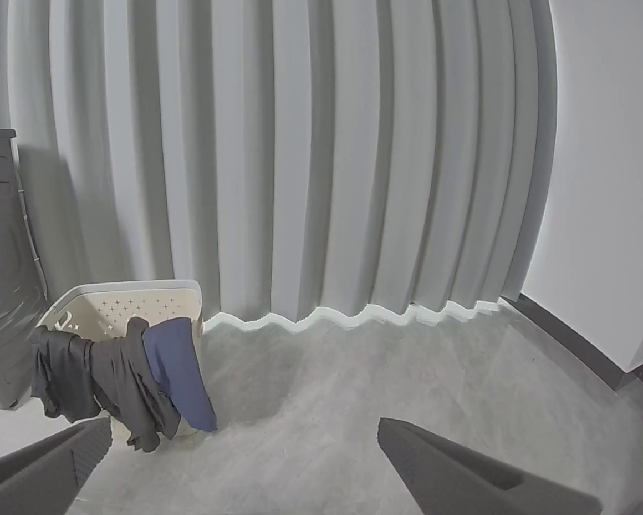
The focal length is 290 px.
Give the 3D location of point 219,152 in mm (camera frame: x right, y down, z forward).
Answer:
(-343, -378, 943)

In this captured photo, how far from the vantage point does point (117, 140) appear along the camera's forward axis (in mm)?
801

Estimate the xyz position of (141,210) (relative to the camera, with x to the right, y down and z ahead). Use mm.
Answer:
(-609, -174, 857)

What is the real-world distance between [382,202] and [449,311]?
0.68 m

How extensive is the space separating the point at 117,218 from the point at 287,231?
664 mm

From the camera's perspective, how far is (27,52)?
1.778ft

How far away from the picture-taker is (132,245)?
36.38 inches

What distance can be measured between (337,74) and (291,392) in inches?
43.13

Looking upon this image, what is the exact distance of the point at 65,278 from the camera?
859mm

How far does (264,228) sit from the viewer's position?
104.8cm

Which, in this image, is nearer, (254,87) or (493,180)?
(254,87)

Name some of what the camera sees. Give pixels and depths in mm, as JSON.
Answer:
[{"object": "cream laundry basket", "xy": [131, 307], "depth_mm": 677}, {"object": "navy blue garment", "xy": [175, 368], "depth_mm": 463}, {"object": "dark grey garment", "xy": [87, 378], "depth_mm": 408}]

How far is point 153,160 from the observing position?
2.809 feet

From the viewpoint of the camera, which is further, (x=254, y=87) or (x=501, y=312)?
(x=501, y=312)

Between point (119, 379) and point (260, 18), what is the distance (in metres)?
1.12

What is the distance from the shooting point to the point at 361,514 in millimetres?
511

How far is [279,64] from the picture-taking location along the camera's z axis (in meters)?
0.89

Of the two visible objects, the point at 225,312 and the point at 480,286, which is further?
the point at 480,286
